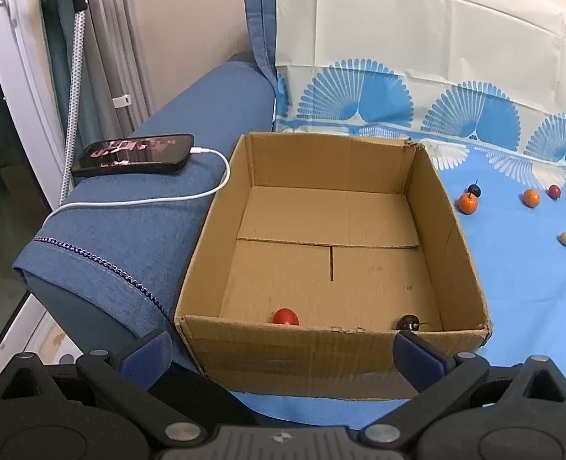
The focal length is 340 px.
Pixel (547,248) or pixel (415,68): which one is nearer the camera? Answer: pixel (547,248)
Please report the distance between the lens and pixel (559,377). Answer: 6.6 cm
Depth of pixel (217,30) from the viewer? Answer: 88.1 cm
